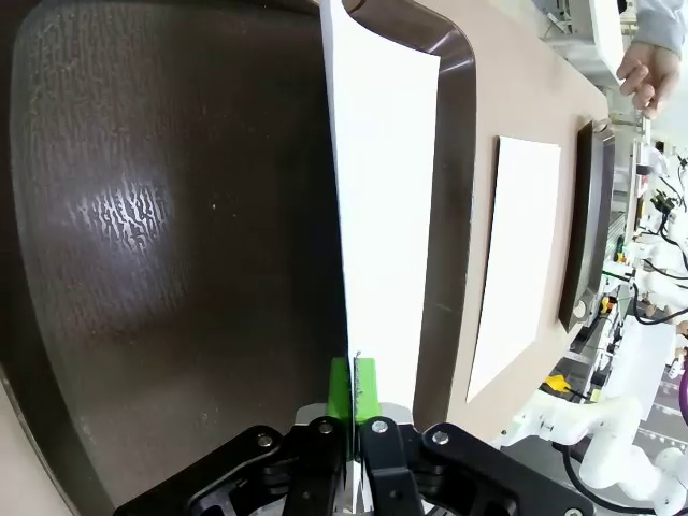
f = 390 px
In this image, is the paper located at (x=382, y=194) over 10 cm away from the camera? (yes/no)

yes

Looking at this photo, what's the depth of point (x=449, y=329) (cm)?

30.0 cm

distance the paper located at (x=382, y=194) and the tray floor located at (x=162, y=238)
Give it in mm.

125 mm

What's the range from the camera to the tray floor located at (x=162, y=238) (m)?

0.150 m

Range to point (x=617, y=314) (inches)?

80.1 in

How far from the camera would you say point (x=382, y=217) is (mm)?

228 mm

